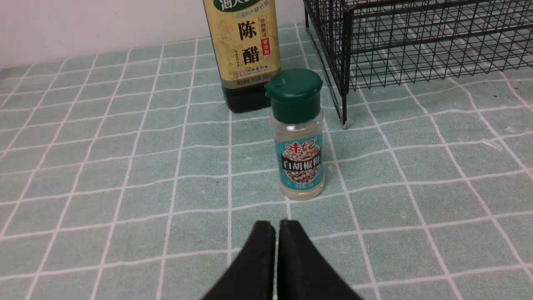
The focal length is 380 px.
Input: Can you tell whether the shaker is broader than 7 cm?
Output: Nope.
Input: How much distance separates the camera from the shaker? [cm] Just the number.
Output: 25.9
